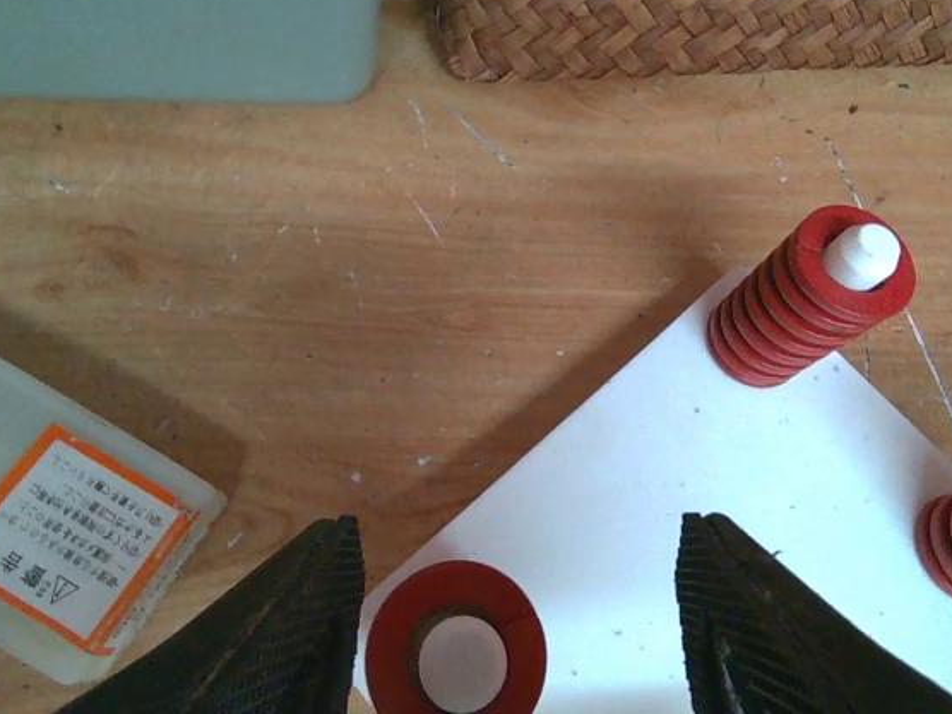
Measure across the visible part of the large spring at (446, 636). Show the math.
Physical span ≈ 2.9 cm
Edge pixels: (368, 636), (543, 636)
Apparent span = 543 − 368 = 175 px
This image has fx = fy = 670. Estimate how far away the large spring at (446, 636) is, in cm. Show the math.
Depth = focal length × physical span / apparent span = 670 × 2.9 / 175 = 11.1 cm
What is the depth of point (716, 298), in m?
0.20
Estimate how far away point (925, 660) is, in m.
0.17
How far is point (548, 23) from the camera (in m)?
0.21
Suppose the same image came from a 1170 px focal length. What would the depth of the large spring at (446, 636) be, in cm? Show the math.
Depth = focal length × physical span / apparent span = 1170 × 2.9 / 175 = 19.4 cm
